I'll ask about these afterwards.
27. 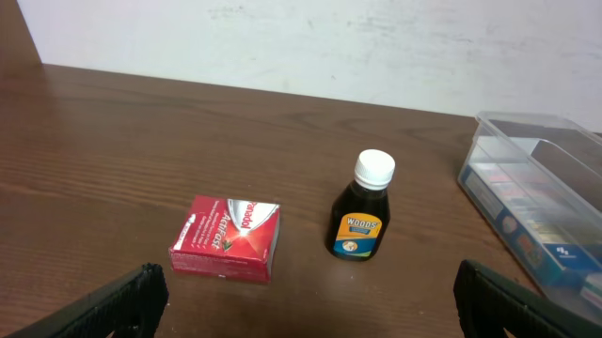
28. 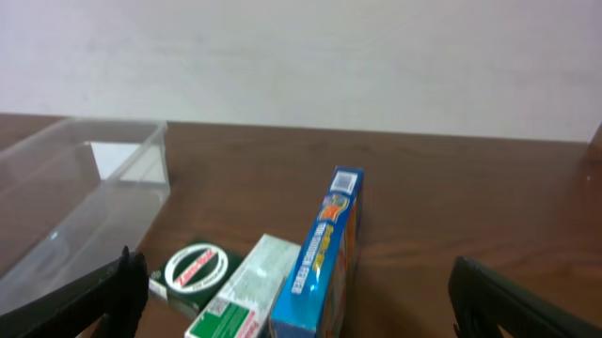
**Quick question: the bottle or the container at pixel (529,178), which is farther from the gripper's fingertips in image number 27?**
The container

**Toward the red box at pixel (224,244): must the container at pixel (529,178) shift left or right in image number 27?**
Left

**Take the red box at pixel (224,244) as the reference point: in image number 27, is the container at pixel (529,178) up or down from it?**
Up

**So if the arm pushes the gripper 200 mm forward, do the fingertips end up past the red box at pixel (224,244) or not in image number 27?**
Yep

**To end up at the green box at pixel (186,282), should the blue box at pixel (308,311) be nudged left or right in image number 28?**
Left

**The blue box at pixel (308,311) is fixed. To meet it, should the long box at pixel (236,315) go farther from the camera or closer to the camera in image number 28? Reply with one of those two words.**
Closer

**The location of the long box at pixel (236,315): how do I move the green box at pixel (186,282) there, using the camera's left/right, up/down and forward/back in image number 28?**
48 mm right, 15 mm down and 27 mm back

